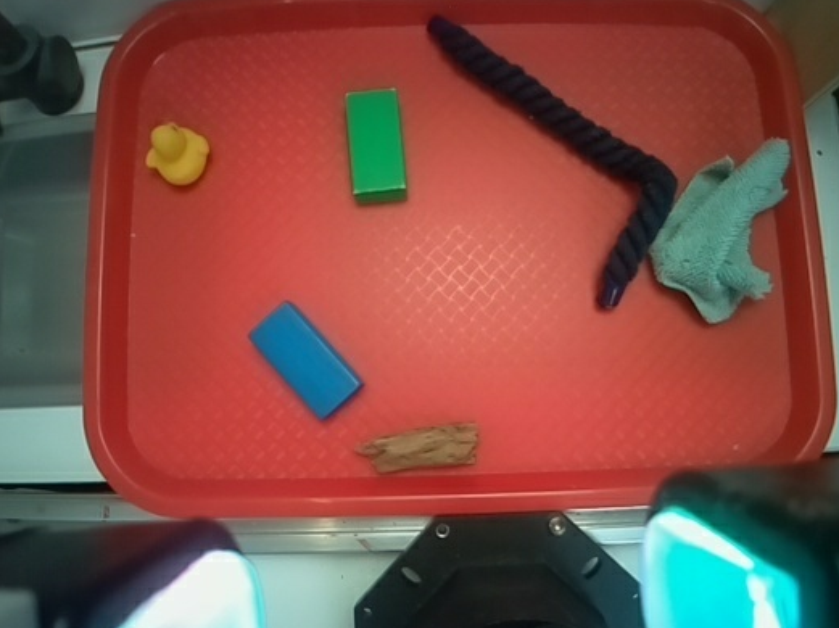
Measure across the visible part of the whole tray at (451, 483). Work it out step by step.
Physical size ~ 41.1 cm
Edges: (89, 255), (819, 241)
Size in the image = sqrt((819 - 89)**2 + (255 - 241)**2) = 730 px
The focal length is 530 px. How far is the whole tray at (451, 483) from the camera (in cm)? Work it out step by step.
Depth = focal length * physical size / size in the image = 530 * 41.1 / 730 = 29.8 cm
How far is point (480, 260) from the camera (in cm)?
30.1
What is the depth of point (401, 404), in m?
0.294
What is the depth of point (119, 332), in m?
0.291
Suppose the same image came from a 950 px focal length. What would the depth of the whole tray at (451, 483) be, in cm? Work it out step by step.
Depth = focal length * physical size / size in the image = 950 * 41.1 / 730 = 53.5 cm
